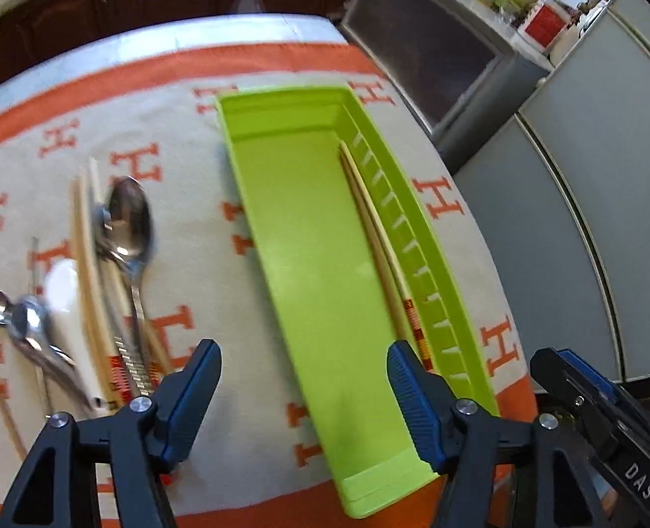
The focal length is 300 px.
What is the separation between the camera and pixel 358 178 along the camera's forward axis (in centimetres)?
24.6

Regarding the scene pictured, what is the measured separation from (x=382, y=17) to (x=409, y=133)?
65.3 cm

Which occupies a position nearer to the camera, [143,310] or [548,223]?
[143,310]

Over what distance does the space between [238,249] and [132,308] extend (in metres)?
0.085

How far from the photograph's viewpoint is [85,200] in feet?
0.562

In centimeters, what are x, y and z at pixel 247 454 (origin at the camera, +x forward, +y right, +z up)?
(16.0, -4.7, -12.1)

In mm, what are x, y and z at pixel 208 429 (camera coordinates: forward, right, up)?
(160, -72, -105)

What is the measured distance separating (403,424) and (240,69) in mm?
372

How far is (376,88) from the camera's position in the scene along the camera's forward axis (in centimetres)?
31.9

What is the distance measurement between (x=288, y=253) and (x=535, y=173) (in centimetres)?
52.2

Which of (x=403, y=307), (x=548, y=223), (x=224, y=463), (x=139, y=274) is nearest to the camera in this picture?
(x=224, y=463)

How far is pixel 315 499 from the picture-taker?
15.8 cm

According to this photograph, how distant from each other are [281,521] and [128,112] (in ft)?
1.218

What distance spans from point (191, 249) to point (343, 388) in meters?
0.142

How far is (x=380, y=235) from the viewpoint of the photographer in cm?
23.4

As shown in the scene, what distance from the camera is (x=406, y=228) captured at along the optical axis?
8.58 inches

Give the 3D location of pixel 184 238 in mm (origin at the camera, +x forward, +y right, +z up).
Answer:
(199, -100, 19)

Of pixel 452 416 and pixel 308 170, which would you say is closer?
pixel 452 416

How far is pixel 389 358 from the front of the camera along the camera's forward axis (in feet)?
0.382

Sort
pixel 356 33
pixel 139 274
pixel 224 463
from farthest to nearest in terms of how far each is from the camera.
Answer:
pixel 356 33 > pixel 139 274 > pixel 224 463

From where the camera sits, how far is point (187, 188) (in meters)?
0.213

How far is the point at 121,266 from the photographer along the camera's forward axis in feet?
0.568
